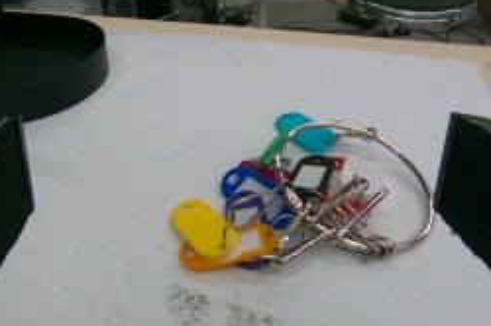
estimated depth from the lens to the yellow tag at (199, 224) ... 21.9 centimeters.
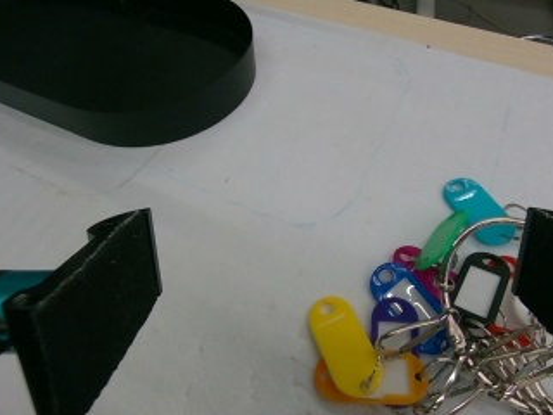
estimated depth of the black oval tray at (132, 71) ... 29.5 centimeters.
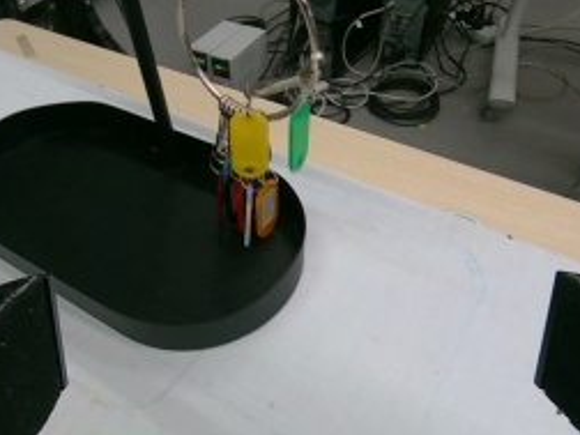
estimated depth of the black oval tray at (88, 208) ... 39.1 centimeters.
